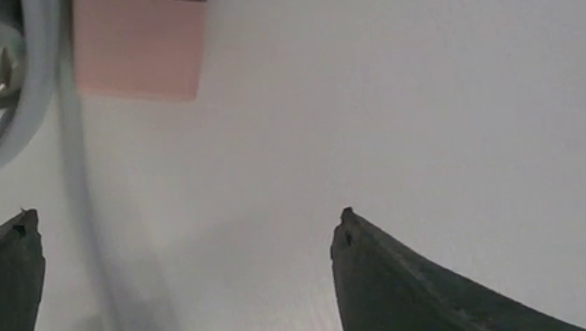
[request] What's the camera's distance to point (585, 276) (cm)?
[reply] 25.4 centimeters
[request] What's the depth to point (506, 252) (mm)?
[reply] 246 millimeters
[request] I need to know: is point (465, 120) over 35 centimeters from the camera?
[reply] no
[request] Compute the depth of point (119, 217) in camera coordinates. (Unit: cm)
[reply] 21.8 centimeters
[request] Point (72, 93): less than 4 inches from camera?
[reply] no
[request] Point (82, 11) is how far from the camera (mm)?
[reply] 177 millimeters
